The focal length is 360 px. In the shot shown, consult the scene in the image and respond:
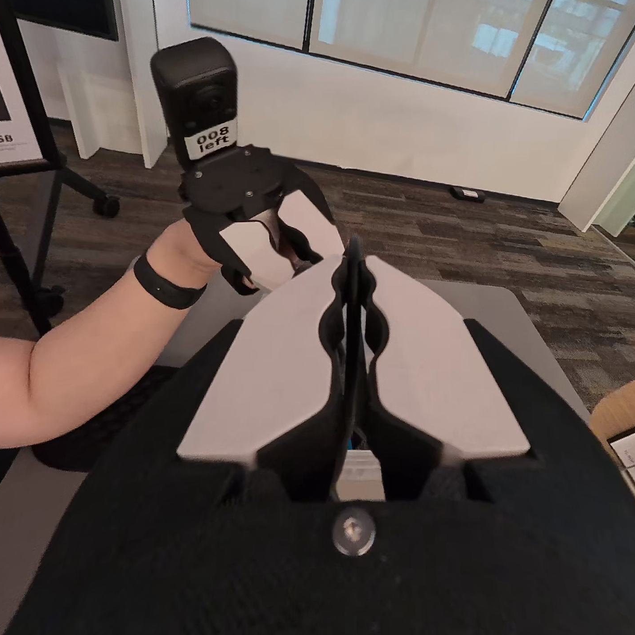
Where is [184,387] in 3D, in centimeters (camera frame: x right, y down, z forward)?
(-2.7, 1.4, 8.3)

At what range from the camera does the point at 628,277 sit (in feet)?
7.692

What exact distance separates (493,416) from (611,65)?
3615 mm

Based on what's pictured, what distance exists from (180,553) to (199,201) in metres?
0.237

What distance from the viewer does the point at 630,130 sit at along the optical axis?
7.627 feet

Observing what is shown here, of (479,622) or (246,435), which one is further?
(246,435)

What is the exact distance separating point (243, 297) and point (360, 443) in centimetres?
32.1

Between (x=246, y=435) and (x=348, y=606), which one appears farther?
(x=246, y=435)

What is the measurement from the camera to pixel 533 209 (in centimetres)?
295.4

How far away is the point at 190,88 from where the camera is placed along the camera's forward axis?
0.195m

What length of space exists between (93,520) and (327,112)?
112.28 inches

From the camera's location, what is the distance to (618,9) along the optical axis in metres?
2.018

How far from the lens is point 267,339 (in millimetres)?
93

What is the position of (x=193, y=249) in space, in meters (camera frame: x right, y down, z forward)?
(-0.103, -0.060, 0.316)

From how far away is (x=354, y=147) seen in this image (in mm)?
2641

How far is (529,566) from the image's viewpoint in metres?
0.047

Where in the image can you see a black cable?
(351, 343)
